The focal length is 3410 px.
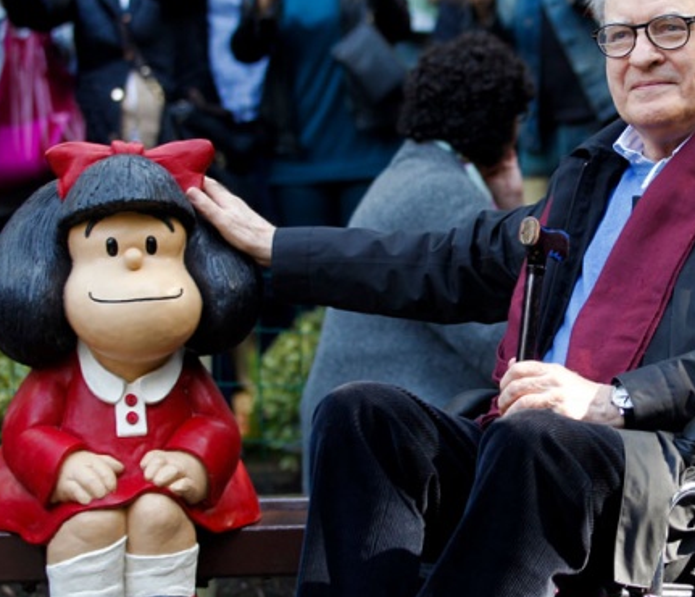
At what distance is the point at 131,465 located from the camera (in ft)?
24.2

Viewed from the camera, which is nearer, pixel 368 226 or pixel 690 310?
pixel 690 310

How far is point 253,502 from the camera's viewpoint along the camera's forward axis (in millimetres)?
7792

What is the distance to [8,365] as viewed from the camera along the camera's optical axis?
1151 centimetres

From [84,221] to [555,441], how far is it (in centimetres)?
150

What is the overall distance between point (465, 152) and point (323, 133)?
3.82 meters

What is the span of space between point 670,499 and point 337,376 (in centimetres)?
319

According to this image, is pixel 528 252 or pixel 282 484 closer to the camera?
pixel 528 252

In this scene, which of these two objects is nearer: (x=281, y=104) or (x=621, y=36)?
(x=621, y=36)

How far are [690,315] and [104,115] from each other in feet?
21.1

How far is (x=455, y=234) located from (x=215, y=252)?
675mm

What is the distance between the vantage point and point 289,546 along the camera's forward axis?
7817 millimetres

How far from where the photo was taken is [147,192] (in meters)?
7.29

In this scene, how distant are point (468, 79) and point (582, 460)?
10.7ft

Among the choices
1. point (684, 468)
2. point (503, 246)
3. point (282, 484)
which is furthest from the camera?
point (282, 484)

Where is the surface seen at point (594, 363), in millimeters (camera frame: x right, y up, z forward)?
(509, -135, 7018)

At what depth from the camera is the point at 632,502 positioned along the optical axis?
625cm

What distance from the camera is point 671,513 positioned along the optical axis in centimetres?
645

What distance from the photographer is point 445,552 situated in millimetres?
6373

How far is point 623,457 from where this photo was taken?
6287 millimetres

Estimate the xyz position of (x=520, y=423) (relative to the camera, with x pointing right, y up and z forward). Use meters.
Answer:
(0.32, -0.23, 6.29)

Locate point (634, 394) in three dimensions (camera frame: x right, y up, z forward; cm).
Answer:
(55, -19, 657)

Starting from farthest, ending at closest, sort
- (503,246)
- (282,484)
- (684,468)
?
(282,484) > (503,246) > (684,468)
